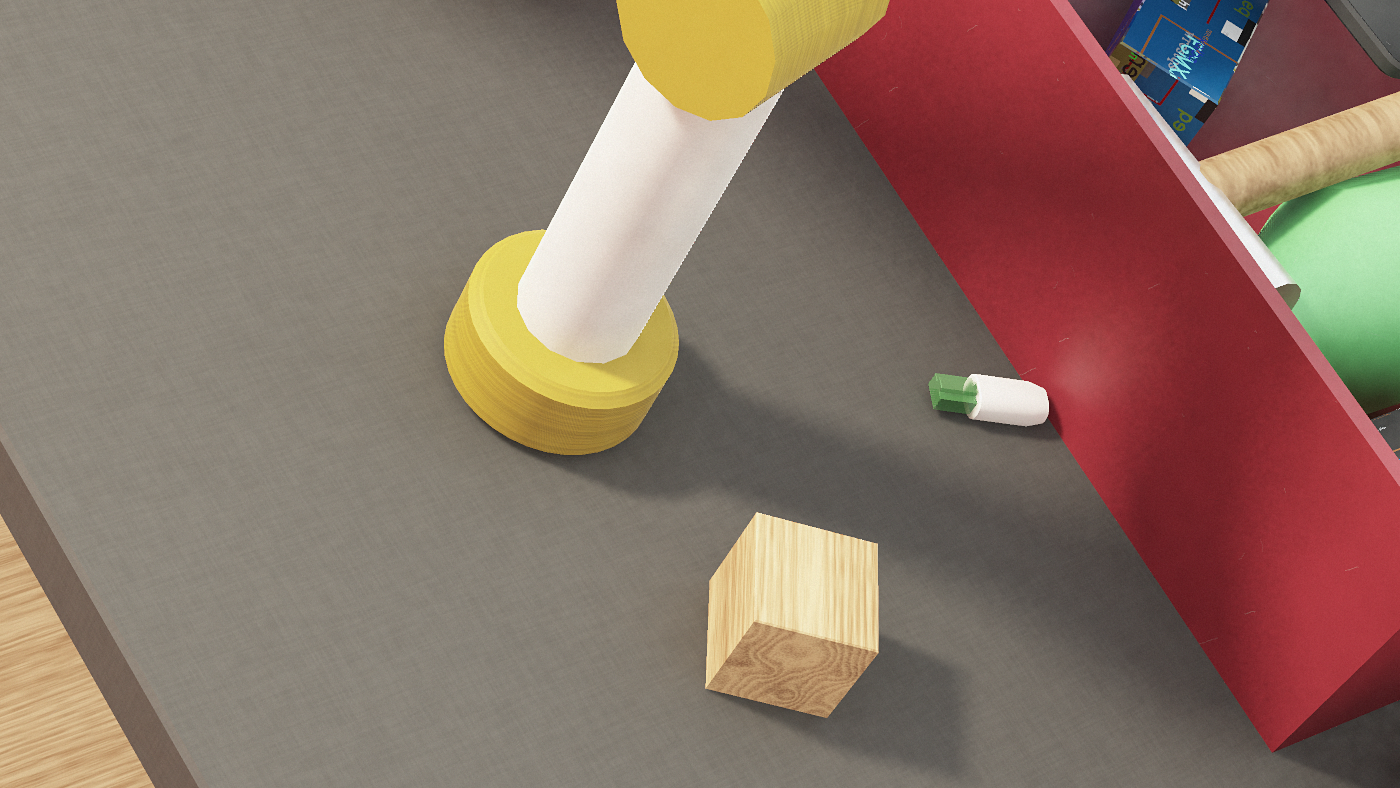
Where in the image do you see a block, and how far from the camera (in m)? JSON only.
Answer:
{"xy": [792, 616], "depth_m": 0.945}

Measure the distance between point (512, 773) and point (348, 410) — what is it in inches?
5.50

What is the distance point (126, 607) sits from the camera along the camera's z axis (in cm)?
90.7

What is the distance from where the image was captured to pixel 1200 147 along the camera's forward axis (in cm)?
122.3

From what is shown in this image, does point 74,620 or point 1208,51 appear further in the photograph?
point 1208,51

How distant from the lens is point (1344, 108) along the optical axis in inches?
50.16

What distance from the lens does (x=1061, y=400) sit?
109.4cm

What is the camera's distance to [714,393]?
1048mm

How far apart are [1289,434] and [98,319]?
39.8 centimetres

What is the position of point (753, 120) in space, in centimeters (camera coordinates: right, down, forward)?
(1.6, -8.3, 90.2)

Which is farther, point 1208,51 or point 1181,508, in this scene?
point 1208,51

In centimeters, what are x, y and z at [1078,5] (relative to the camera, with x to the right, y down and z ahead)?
(15.9, -16.3, 124.8)

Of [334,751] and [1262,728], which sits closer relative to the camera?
[334,751]

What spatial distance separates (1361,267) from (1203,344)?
0.319 feet

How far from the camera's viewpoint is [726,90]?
34.11 inches

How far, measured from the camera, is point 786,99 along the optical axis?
3.778 feet

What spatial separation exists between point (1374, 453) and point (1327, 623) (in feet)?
0.22

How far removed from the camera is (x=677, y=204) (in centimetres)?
92.6
